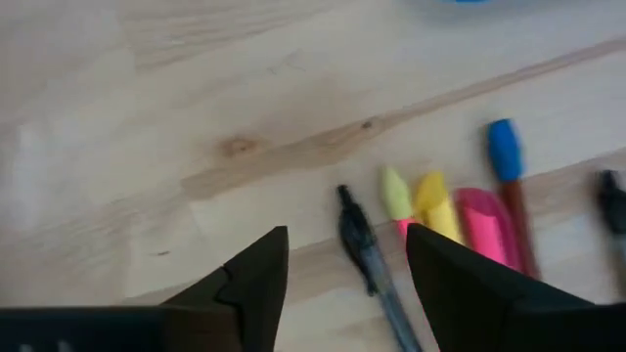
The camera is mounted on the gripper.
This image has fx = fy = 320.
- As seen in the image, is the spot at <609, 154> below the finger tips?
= no
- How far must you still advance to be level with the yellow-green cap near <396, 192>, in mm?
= 43
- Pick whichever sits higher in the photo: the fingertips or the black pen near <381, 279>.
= the fingertips
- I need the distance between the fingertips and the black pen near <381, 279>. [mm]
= 60
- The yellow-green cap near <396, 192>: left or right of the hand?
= right
